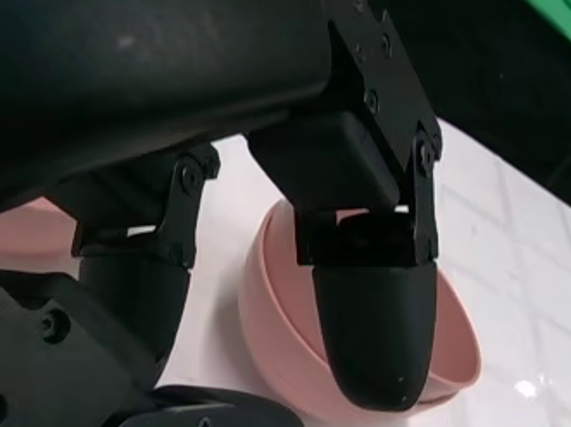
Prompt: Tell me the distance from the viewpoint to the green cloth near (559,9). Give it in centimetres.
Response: Roughly 82.2cm

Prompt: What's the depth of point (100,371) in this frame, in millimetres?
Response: Roughly 94mm

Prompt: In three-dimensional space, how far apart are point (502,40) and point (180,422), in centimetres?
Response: Roughly 83.3cm

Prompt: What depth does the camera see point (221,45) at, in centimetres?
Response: Roughly 7.9cm

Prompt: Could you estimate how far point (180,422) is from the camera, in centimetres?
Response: Roughly 10.3cm

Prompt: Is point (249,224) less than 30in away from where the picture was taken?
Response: Yes

